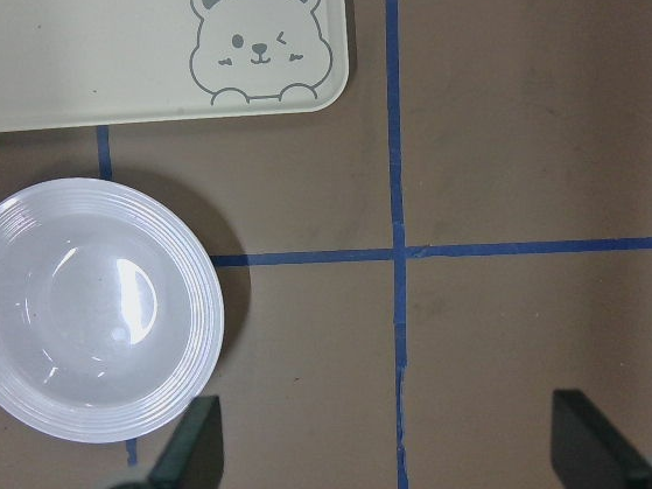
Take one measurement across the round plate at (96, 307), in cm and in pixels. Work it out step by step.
Actual size ≈ 22.4 cm
Edges: (95, 180), (95, 441)
Size in pixels = 441 - 180 = 261 px
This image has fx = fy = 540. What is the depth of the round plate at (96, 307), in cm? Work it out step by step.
Distance = focal length × actual size / size in pixels = 540 × 22.4 / 261 = 46.3 cm
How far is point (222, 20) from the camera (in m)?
0.438
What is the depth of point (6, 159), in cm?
45.8
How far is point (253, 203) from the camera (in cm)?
46.3
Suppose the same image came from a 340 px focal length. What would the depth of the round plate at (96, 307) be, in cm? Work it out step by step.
Distance = focal length × actual size / size in pixels = 340 × 22.4 / 261 = 29.2 cm
